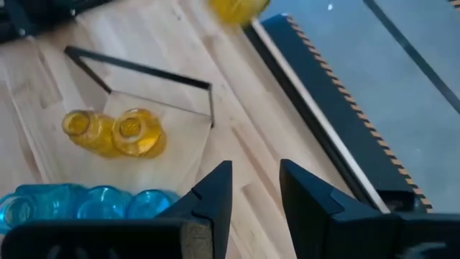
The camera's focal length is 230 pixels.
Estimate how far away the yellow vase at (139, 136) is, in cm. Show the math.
Actual span ≈ 6.9 cm
Edge pixels: (139, 108), (139, 157)
Apparent span = 157 − 108 = 49 px
Depth = focal length × actual span / apparent span = 230 × 6.9 / 49 = 32.4 cm
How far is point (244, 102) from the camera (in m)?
0.492
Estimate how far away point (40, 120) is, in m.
0.459
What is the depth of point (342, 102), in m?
1.419
